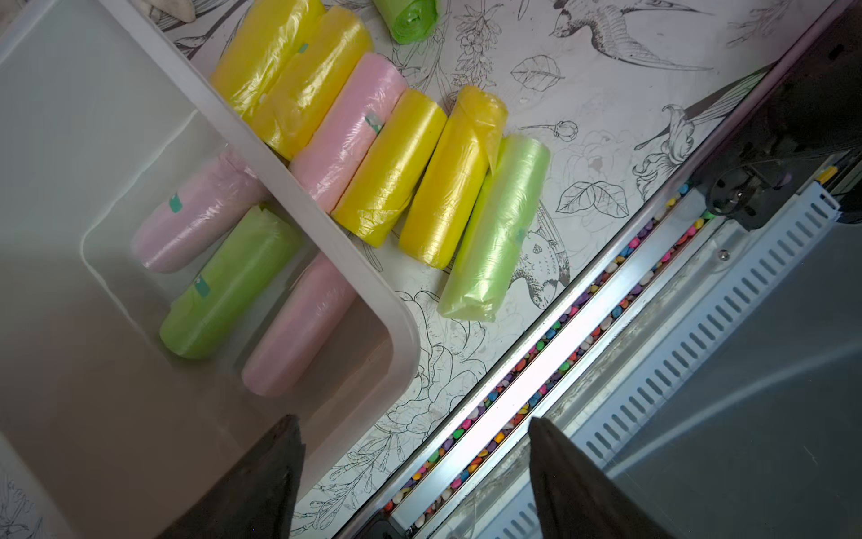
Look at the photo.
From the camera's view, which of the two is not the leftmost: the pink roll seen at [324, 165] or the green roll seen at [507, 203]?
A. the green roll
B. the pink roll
A
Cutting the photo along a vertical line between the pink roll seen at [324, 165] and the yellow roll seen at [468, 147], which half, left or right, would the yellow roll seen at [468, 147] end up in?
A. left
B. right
B
